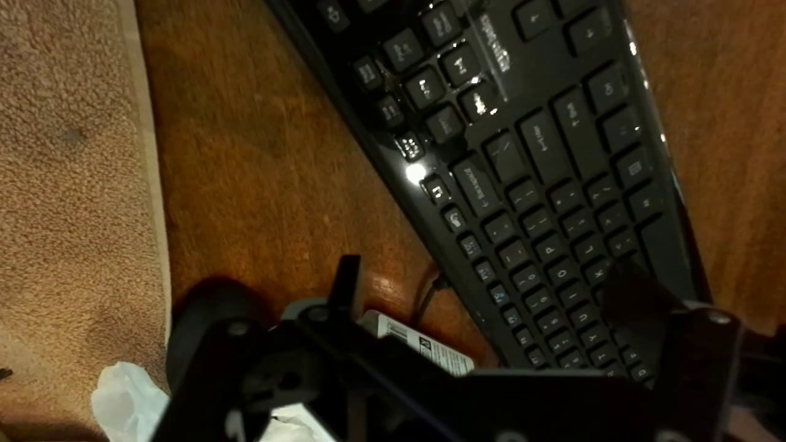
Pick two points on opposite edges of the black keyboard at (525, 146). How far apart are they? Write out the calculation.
True span ≈ 13.5 cm
Edges: (411, 221), (643, 71)
Span in the image = √((643 - 411)² + (221 - 71)²) = 276 px
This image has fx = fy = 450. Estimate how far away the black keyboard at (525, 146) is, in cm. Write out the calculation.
Distance from the camera = focal length · true span / span in the image = 450 · 13.5 / 276 = 22.0 cm
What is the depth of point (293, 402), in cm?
11.6
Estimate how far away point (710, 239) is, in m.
0.286
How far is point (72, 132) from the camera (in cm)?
20.3
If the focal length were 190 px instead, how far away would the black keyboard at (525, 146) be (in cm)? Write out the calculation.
Distance from the camera = focal length · true span / span in the image = 190 · 13.5 / 276 = 9.3 cm
